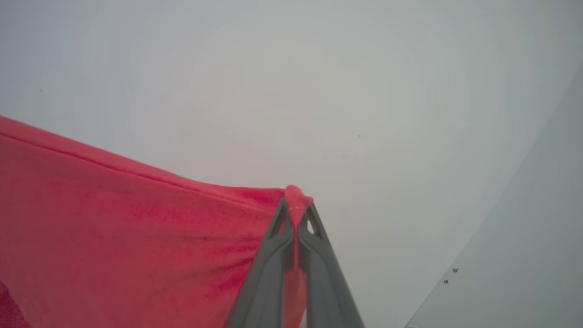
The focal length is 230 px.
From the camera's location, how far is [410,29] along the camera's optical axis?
32.2 cm

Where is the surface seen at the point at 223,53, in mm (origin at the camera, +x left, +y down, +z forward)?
(101, -164, 342)

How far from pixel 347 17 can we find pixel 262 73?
14.8cm

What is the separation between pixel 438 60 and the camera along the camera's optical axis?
1.095 feet

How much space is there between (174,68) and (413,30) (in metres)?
0.355

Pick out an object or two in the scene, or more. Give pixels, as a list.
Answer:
- pale wall (275, 88)

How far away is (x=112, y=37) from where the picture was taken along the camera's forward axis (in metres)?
0.335

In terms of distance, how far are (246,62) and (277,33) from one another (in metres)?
0.062

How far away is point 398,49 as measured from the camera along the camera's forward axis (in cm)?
32.3

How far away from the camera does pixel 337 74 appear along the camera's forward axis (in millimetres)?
346

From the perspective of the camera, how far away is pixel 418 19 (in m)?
0.324

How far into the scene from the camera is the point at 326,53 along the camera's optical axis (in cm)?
33.9

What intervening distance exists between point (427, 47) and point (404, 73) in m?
0.050

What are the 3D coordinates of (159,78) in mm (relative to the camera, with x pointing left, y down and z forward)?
(203, -132, 353)

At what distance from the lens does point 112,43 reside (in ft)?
1.105
